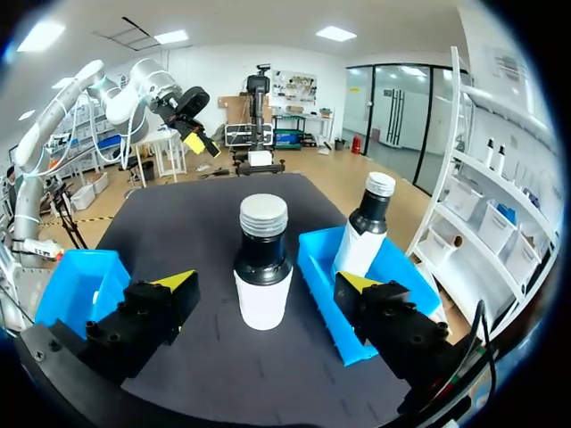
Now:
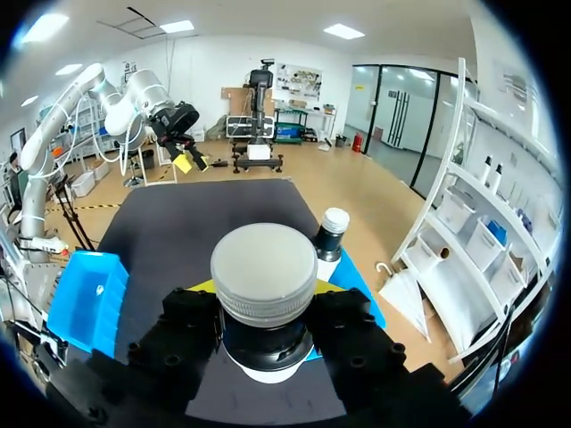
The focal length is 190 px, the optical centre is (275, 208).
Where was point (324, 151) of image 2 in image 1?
[324, 154]
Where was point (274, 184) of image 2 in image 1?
[286, 177]
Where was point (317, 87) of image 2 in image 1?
[312, 92]
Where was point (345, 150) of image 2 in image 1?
[345, 152]
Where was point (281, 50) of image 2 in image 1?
[275, 57]
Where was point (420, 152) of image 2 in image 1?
[420, 149]
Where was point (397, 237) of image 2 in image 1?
[407, 234]
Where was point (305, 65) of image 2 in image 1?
[300, 71]
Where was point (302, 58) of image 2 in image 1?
[296, 64]
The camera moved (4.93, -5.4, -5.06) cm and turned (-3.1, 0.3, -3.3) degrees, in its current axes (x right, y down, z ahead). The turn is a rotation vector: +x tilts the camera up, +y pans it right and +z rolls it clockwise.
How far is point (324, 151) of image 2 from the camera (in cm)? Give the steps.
Same point in image 1: (324, 154)
Lens distortion: small
Without the rotation = (324, 154) rotated by (3.1, -0.3, 3.3) degrees = (327, 146)
Disparity in y = 146 - 151 = -5 px, too small to triangulate
Depth ≈ 364.9 cm
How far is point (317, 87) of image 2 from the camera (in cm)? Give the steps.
Same point in image 1: (312, 92)
Lens distortion: too large to triangulate
Depth ≈ 375.2 cm
